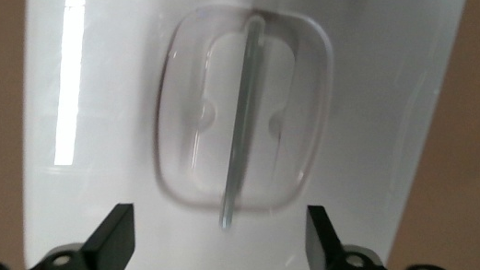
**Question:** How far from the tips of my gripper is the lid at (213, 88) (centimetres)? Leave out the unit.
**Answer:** 8.6

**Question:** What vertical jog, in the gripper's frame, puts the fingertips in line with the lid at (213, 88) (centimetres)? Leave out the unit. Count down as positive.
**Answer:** -5.4

